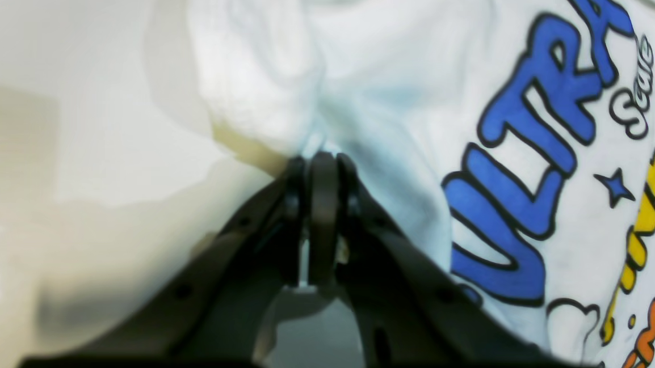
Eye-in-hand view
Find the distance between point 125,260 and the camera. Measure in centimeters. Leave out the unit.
10.4
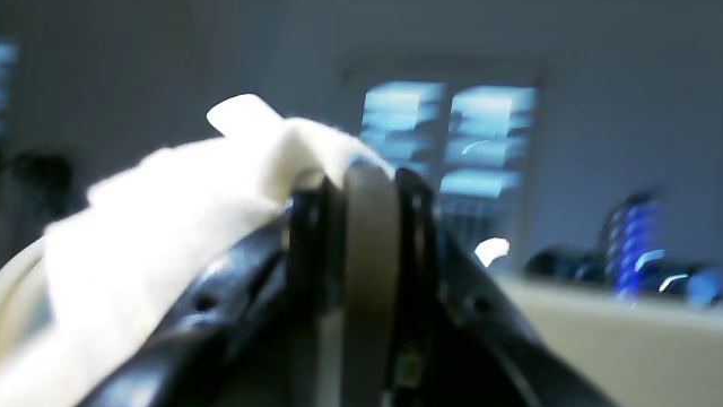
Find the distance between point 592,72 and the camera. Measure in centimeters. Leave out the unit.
243.0
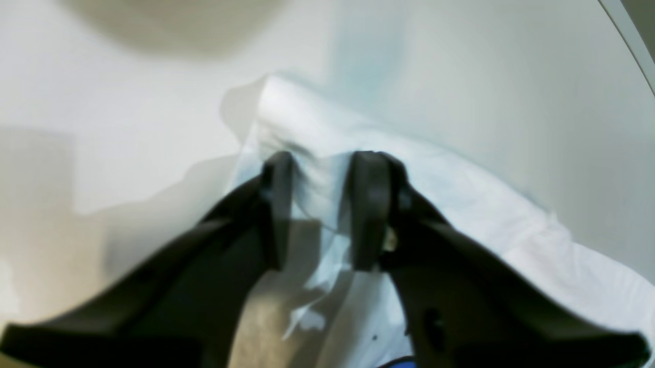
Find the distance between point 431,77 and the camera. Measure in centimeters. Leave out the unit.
18.4
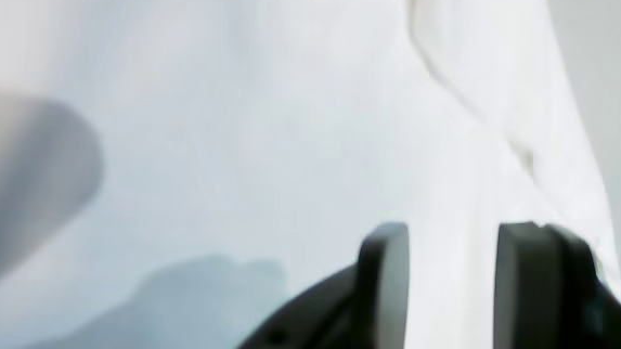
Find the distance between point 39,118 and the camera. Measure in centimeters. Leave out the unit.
15.5
